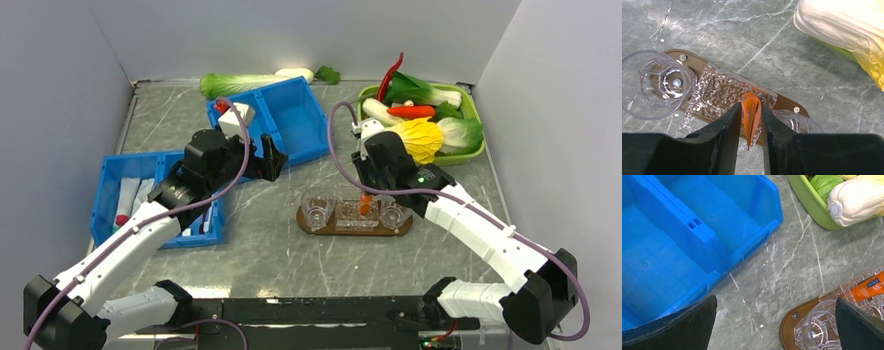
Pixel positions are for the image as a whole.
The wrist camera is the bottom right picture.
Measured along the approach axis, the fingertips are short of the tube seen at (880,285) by 12.5 cm.
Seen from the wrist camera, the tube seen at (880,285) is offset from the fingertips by 16.2 cm right.
